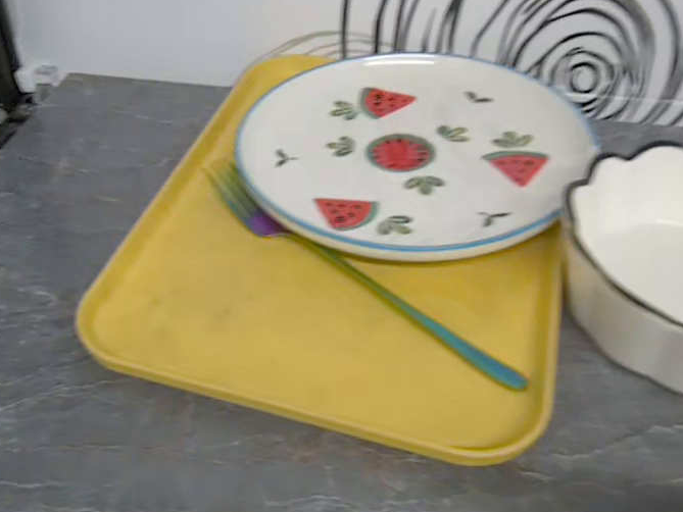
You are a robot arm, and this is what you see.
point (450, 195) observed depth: 16 inches
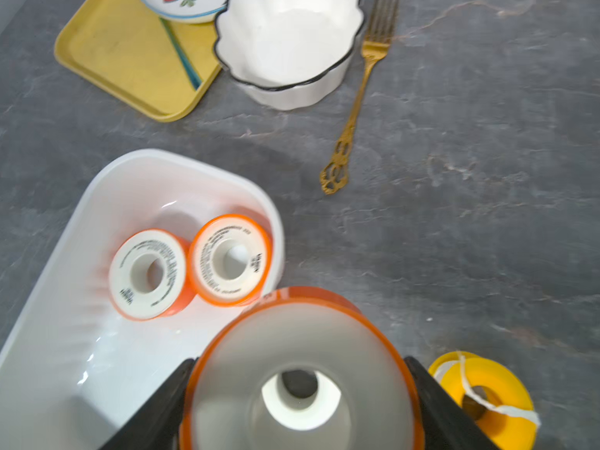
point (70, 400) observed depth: 9 inches
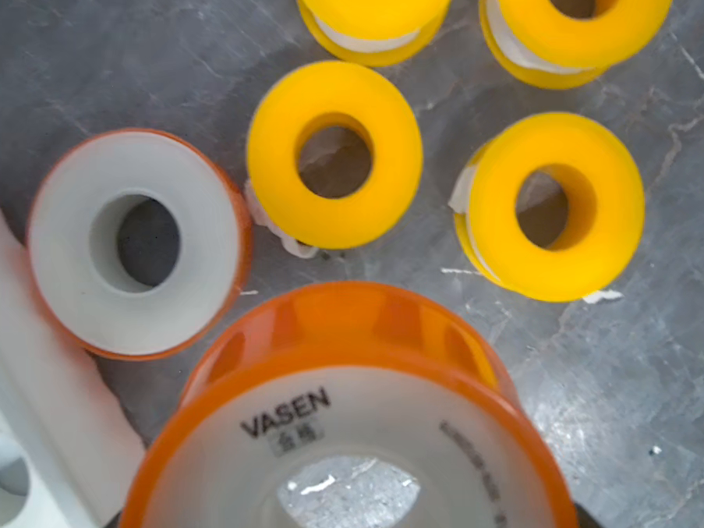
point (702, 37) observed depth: 8 inches
